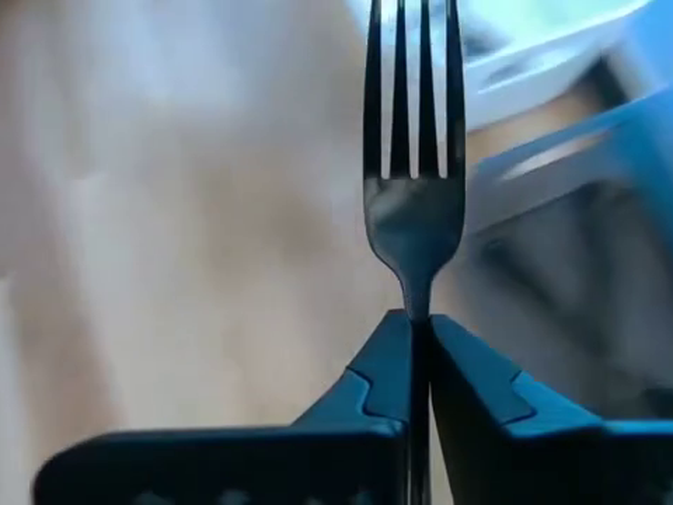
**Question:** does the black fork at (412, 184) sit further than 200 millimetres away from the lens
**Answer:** No

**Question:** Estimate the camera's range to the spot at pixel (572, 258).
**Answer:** 237 millimetres

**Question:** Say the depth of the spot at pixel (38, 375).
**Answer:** 233 millimetres

